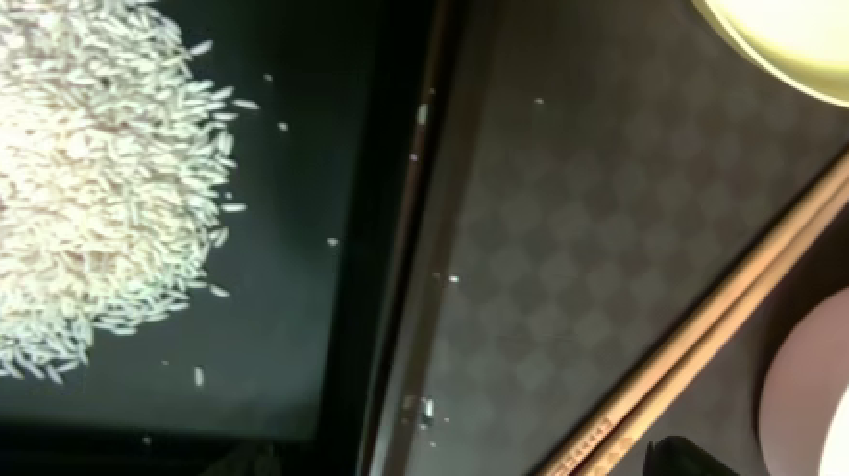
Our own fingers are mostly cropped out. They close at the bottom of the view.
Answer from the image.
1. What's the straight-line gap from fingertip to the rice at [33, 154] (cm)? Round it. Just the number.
15
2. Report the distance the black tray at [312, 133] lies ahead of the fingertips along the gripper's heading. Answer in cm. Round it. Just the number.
11
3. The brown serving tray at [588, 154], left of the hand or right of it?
right
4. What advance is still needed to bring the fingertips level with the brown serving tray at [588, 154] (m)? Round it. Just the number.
0.13
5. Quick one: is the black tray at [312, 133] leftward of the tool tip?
yes
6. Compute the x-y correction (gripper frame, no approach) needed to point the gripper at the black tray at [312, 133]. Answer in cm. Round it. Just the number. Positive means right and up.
[-4, 2]
